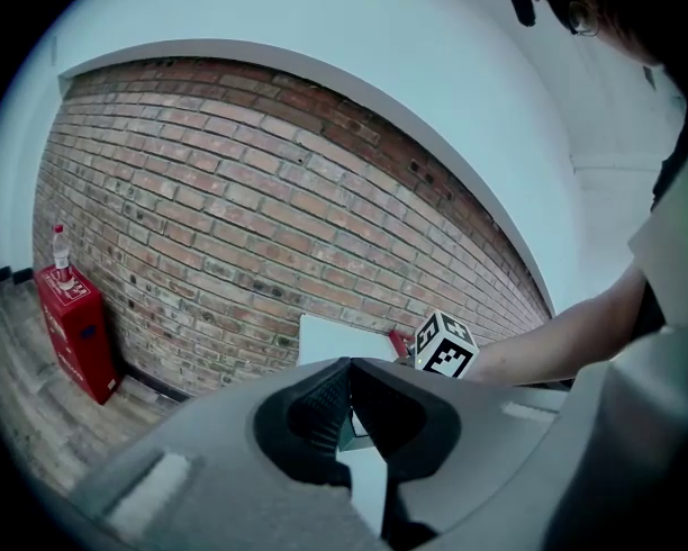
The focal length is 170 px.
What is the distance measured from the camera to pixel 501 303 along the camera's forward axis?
2.798 feet

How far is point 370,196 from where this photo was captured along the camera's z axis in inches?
20.23

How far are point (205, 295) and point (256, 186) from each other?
389mm

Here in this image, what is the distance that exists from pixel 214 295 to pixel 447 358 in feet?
2.085

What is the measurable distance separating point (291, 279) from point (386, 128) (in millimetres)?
597

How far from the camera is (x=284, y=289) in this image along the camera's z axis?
0.530 meters

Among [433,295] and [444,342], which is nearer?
[444,342]

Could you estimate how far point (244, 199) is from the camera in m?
0.434

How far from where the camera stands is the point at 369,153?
0.475 meters

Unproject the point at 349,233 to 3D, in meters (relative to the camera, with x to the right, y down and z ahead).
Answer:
(0.016, -0.134, 0.530)

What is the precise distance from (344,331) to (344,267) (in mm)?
227

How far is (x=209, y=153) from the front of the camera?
1.206 feet

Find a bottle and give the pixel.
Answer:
(59,245)

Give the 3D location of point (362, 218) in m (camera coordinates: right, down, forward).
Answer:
(0.059, -0.183, 0.528)

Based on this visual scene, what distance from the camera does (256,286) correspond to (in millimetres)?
507

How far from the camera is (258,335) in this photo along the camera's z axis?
552mm

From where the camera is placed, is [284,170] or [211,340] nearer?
[284,170]

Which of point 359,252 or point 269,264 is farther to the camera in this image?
point 359,252
